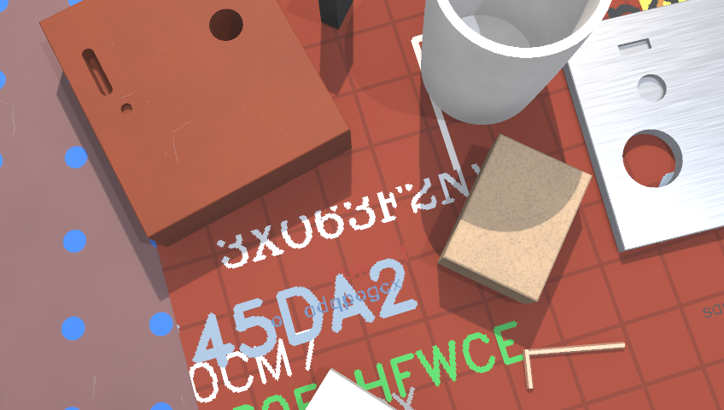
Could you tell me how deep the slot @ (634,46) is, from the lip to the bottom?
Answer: 0.3 centimeters.
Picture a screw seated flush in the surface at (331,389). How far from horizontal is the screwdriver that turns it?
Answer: 90°.
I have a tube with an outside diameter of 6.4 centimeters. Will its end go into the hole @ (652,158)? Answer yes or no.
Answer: No.
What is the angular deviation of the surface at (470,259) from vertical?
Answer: 90°.
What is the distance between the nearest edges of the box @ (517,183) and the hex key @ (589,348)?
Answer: 2.2 centimeters.
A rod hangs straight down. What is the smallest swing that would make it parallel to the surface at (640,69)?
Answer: 90°.
